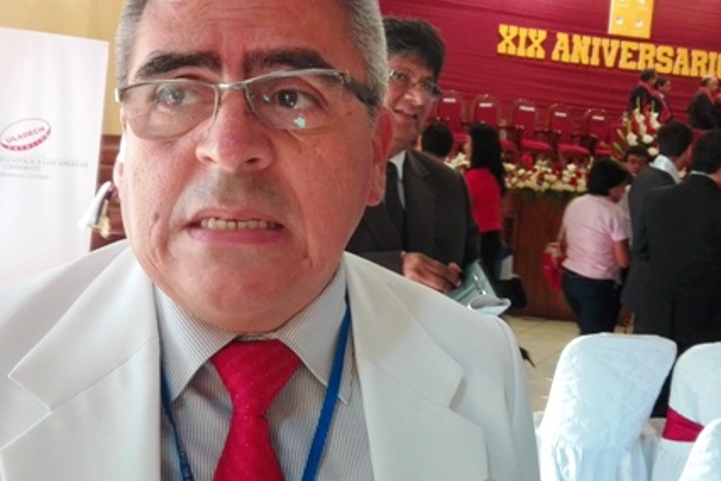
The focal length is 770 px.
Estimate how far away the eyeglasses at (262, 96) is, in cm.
49.5
